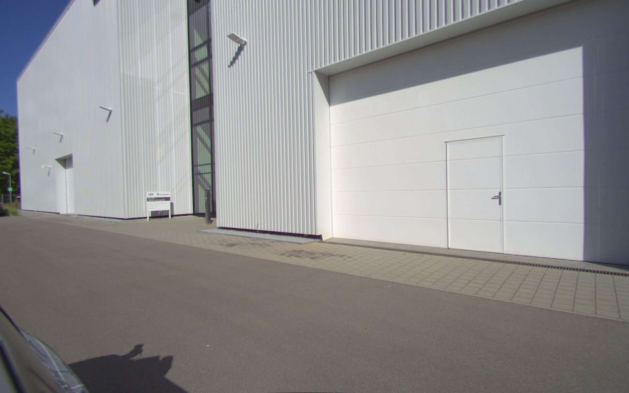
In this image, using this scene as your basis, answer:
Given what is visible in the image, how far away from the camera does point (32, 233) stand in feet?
44.5

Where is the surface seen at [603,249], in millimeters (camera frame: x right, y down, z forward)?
(4856, 869, 5401)

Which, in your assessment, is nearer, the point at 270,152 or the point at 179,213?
the point at 270,152

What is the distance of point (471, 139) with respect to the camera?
6690 mm

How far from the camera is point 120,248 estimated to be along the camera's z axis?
8988 millimetres

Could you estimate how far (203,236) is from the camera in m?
10.5

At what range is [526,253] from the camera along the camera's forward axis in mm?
6107

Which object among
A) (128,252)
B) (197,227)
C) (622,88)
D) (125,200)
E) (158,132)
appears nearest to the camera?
(622,88)

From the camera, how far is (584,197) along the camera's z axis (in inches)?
219

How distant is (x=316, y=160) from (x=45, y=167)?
95.9ft

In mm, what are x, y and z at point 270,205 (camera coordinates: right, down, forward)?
(-1158, 297, 9731)

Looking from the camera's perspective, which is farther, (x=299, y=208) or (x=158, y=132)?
(x=158, y=132)

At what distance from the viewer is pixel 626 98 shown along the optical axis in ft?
17.0

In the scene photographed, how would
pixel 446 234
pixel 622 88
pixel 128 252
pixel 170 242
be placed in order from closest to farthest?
pixel 622 88 → pixel 446 234 → pixel 128 252 → pixel 170 242

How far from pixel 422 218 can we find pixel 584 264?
2.88 m

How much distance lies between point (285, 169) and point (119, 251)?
486cm

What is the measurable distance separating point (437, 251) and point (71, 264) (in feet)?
26.3

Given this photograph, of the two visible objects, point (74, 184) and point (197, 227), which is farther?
point (74, 184)

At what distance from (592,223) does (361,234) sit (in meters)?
4.56

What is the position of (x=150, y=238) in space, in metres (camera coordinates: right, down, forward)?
(-5.20, 1.37, 10.68)

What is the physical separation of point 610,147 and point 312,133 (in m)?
5.87

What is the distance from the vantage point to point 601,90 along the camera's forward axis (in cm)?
538

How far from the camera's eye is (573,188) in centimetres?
564
